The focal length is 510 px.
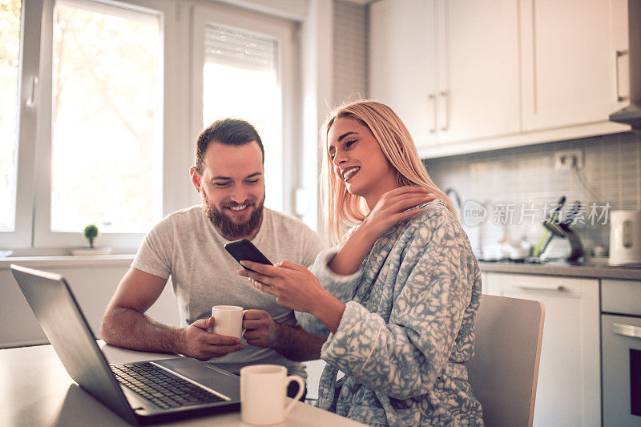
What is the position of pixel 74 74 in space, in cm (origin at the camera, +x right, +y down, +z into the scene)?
(-126, -71, 262)

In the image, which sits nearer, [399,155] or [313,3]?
[399,155]

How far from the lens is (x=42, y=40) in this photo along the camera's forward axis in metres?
2.49

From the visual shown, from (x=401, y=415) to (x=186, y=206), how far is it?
2.16m

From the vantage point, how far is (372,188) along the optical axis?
1.32 metres

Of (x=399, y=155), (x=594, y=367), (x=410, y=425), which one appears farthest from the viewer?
(x=594, y=367)

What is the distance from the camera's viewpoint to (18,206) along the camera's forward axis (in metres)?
2.42

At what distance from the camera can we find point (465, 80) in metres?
2.88

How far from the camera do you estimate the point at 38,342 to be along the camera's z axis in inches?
84.7

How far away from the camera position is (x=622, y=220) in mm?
2270

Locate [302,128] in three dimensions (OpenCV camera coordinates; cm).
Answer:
(-12, -55, 335)

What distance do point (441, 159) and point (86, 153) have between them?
214 centimetres

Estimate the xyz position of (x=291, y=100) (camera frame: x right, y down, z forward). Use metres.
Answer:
(-0.19, -0.74, 3.34)

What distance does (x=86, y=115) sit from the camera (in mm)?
2648

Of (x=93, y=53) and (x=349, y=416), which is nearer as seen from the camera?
(x=349, y=416)

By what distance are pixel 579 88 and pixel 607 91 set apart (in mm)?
128

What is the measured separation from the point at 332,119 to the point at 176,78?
1.81 meters

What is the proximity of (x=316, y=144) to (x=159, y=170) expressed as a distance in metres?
0.96

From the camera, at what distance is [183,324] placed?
1.60m

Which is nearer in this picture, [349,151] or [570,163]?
[349,151]

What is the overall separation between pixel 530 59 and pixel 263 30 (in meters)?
1.58

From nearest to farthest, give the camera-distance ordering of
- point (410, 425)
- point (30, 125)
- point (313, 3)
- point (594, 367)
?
point (410, 425)
point (594, 367)
point (30, 125)
point (313, 3)

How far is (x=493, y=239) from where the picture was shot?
3.05 meters
